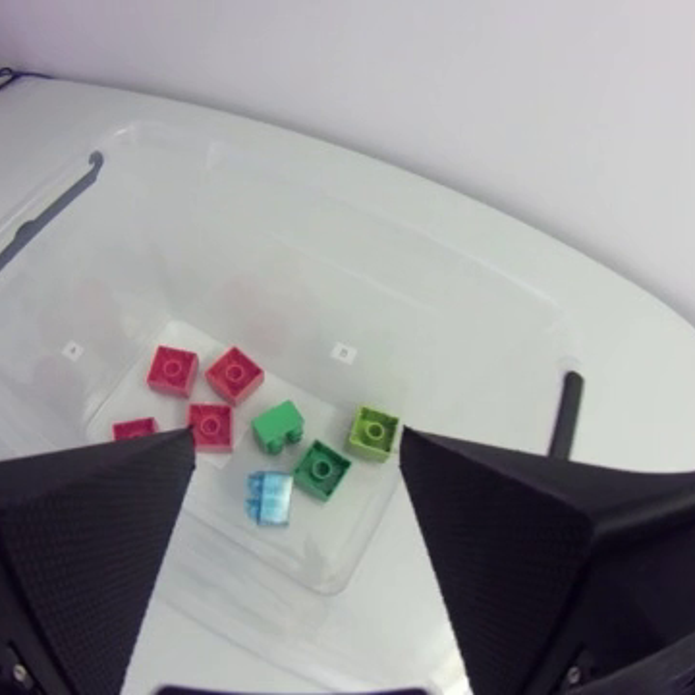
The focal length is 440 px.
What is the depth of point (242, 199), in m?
0.24
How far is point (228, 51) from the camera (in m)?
0.47
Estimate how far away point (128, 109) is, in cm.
54.4
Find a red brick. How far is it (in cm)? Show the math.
Location: (170, 367)
Edge pixels: (165, 395), (179, 348)
Apparent size = sqrt((179 - 165)^2 + (395 - 348)^2) = 49 px
True size: about 3.8 cm
Depth = focal length * true size / apparent size = 440 * 3.8 / 49 = 34.1 cm
